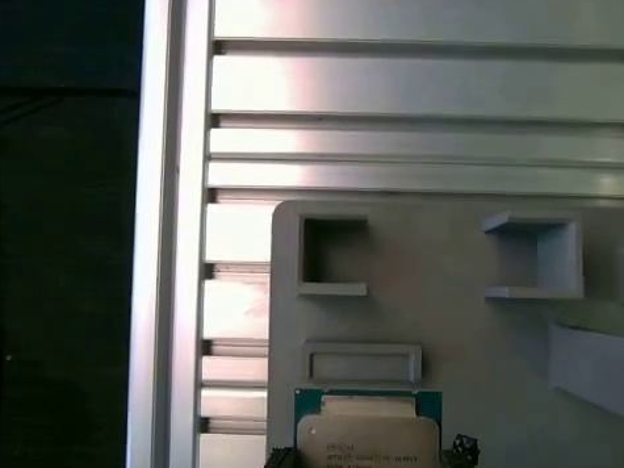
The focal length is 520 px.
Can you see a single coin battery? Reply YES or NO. NO.
Give a pixel on a grey fixture plate, and its distance along the optical axis in centimeters. It may not be in the frame, in which case answer 'None'. <469, 334>, 25.7 centimetres
How much is the distance from the surface at <522, 214> to the surface at <377, 262> in centimeters? 7.4
